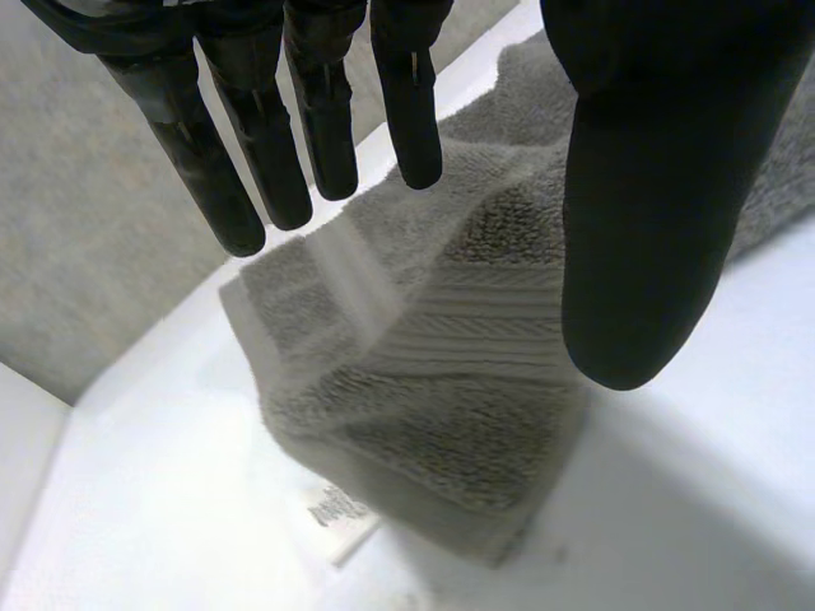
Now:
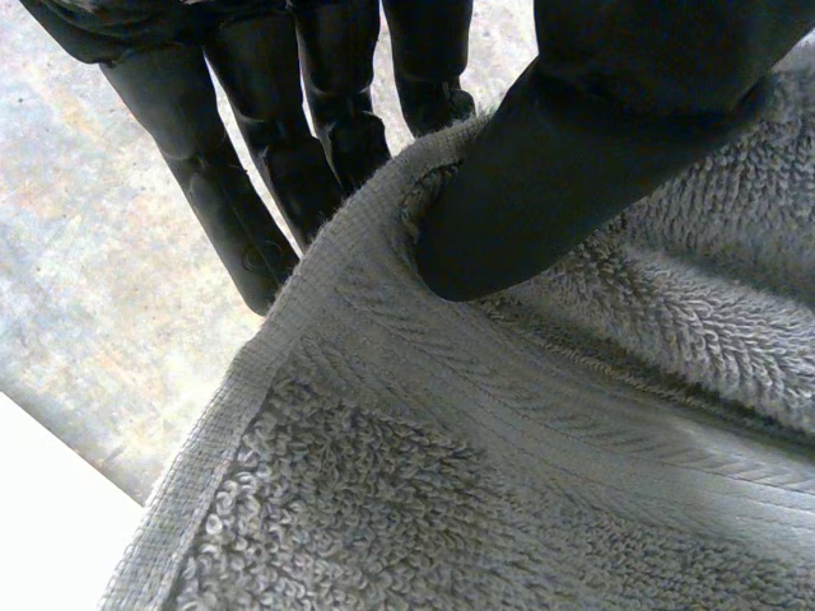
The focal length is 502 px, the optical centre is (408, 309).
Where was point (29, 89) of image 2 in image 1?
out of view
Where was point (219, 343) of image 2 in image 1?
[88, 200]
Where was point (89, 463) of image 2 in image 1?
out of view
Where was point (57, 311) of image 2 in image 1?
out of view
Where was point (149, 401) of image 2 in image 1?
[12, 263]
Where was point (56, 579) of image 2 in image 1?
out of view
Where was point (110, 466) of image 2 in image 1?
out of view
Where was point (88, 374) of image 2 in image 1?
out of view
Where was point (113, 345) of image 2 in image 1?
out of view
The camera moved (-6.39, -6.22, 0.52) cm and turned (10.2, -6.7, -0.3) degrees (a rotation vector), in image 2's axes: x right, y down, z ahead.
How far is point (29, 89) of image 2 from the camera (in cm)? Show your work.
Match in image 1: out of view, so can't triangulate
Depth by eye ≈ 52.3 cm
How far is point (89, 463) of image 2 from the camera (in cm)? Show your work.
Match in image 1: out of view, so can't triangulate
Depth by eye ≈ 58.7 cm
